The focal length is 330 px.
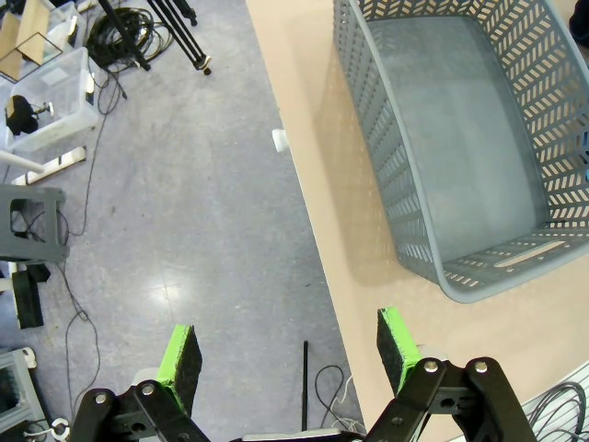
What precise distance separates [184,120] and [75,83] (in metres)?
0.67

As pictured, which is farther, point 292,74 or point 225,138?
point 225,138

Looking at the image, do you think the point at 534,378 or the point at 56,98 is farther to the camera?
the point at 56,98

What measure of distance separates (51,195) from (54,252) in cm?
24.7

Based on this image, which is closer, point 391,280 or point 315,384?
point 391,280

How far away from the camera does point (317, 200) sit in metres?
0.33

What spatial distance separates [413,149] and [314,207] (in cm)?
11.9

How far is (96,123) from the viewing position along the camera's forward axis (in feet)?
4.18

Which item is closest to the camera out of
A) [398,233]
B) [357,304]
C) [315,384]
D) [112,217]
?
[398,233]

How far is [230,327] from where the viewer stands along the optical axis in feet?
3.91

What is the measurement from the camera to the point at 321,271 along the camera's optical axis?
119.0cm

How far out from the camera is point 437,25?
32.7cm

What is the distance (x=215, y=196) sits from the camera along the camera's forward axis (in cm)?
122.5

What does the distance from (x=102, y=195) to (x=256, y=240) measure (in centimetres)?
70.0

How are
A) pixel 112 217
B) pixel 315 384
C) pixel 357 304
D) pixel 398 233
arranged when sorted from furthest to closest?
pixel 112 217 → pixel 315 384 → pixel 357 304 → pixel 398 233

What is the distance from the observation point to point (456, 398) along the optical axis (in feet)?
0.27

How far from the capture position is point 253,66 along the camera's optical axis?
1250 mm

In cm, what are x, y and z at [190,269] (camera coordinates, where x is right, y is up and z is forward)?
(-39.3, -17.4, 121.4)

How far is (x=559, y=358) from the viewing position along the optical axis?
0.30m

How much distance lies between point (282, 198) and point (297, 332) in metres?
0.50

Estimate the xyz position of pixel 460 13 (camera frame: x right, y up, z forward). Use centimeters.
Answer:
(21.0, 26.4, 32.1)

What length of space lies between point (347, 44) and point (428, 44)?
0.13m

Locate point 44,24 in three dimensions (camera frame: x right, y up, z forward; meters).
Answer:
(-1.277, 1.020, 1.125)
